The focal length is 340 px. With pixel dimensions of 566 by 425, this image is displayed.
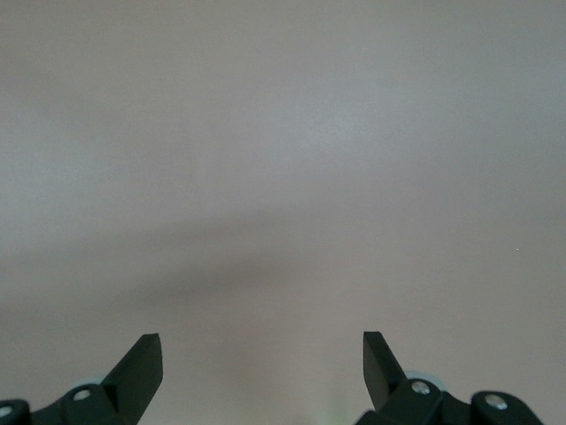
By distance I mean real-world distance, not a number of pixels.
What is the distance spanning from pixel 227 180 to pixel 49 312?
42.5 cm

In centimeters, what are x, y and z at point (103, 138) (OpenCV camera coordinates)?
(-32.1, -13.3, 60.2)

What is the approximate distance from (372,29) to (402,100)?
0.13 m

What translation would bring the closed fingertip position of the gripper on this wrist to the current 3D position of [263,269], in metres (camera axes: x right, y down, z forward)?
(-0.030, 0.043, 0.469)

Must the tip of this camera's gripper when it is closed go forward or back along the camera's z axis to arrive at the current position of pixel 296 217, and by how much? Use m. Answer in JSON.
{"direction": "forward", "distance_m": 0.455}

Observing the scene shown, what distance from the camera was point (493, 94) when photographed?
587 millimetres

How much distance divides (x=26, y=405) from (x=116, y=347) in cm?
63.3

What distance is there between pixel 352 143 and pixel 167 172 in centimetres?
33.1

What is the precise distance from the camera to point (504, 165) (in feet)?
1.98

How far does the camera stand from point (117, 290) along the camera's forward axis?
2.095 feet

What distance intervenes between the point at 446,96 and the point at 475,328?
43.4 centimetres

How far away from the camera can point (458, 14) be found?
0.57m

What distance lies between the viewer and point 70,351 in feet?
2.15

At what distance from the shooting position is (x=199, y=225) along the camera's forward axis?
2.041 feet

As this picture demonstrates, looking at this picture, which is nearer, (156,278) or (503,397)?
(503,397)

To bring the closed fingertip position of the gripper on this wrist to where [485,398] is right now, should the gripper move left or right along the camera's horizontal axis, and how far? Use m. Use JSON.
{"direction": "right", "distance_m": 0.070}

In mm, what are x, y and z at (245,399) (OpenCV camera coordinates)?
(-78, 364, 667)

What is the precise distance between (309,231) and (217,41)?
365mm

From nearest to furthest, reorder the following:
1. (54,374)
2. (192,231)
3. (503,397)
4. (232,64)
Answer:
(503,397) → (232,64) → (192,231) → (54,374)

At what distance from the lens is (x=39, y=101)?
594mm

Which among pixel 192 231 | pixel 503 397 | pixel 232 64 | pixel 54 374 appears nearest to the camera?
pixel 503 397

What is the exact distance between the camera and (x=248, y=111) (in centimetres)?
59.5

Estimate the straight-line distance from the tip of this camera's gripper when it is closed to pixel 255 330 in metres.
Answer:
0.51

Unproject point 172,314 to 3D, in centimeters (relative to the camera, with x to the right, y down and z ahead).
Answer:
(-21.2, 19.0, 64.5)

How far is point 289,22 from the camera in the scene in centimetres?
57.4

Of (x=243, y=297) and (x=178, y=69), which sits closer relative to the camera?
(x=178, y=69)
